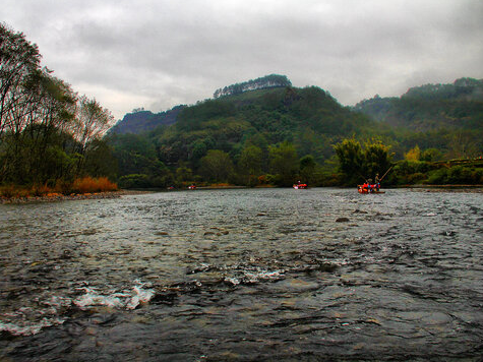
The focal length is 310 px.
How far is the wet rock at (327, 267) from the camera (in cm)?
441.4
